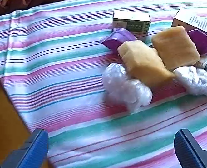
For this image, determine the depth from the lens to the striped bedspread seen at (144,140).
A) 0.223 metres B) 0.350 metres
A) 0.223 metres
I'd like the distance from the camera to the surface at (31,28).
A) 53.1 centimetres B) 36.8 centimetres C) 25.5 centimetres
B) 36.8 centimetres
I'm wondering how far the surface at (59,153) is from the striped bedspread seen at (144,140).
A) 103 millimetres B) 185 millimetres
A) 103 millimetres
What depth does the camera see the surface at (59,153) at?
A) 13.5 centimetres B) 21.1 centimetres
B) 21.1 centimetres
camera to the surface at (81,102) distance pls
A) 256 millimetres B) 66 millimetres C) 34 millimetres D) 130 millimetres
A) 256 millimetres
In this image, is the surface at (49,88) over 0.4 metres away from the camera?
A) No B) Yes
A) No
